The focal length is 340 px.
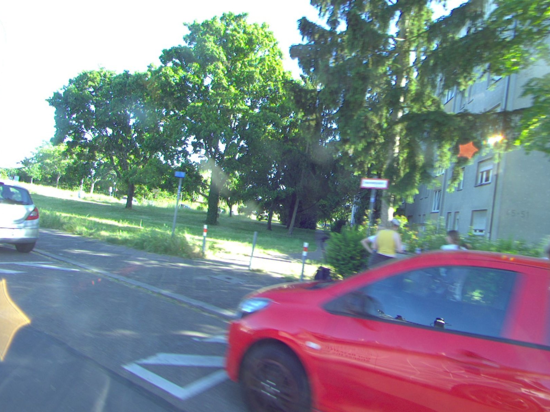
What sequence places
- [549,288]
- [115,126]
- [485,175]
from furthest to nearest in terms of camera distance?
[115,126] > [485,175] > [549,288]

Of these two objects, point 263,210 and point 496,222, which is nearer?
point 496,222

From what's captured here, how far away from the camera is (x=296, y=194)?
92.6 feet

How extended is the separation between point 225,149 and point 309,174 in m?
7.59

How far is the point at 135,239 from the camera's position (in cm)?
1091

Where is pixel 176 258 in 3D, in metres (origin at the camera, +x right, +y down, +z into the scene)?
(-2.61, 1.36, 9.10)

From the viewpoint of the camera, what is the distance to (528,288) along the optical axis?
187cm

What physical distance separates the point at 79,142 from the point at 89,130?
4434mm

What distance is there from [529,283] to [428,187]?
6801 mm

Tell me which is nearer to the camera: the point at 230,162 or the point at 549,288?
the point at 549,288

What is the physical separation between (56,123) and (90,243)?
25.1 metres

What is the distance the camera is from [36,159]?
227ft

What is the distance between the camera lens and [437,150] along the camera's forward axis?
8.57 m

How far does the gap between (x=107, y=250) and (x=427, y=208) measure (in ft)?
77.2

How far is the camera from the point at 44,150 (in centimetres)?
6933

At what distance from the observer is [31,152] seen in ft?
256

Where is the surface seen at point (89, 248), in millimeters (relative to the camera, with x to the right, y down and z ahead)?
(-4878, 1088, 9126)

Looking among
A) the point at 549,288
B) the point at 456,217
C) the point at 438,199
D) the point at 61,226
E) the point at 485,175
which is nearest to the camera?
the point at 549,288

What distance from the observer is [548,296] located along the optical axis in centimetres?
181

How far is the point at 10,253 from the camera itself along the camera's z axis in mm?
7473

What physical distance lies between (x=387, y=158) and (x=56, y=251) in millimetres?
8991

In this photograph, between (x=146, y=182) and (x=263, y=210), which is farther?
(x=263, y=210)

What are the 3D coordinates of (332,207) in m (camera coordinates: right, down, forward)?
(4.94, 0.16, 28.61)
